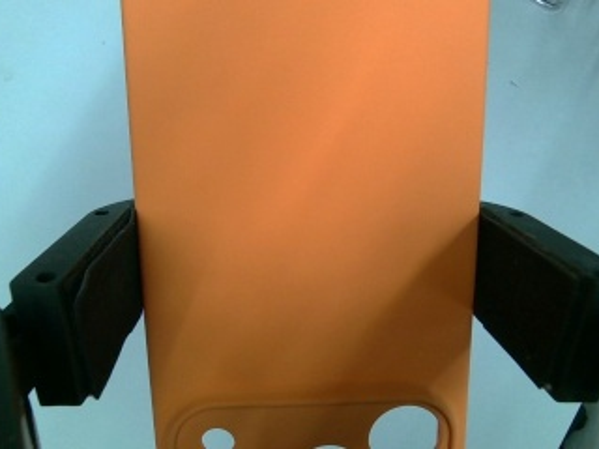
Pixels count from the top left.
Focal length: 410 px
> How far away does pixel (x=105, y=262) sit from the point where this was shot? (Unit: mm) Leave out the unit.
72
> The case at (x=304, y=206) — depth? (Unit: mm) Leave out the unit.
83
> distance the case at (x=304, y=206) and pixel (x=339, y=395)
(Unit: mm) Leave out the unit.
42
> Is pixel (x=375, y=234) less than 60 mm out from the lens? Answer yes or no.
No.
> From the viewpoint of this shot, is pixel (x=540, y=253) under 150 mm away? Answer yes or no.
Yes.
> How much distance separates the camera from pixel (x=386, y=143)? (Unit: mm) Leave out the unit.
82
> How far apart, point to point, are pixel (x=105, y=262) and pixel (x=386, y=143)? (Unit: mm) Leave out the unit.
58
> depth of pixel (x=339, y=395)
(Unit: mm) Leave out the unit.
89
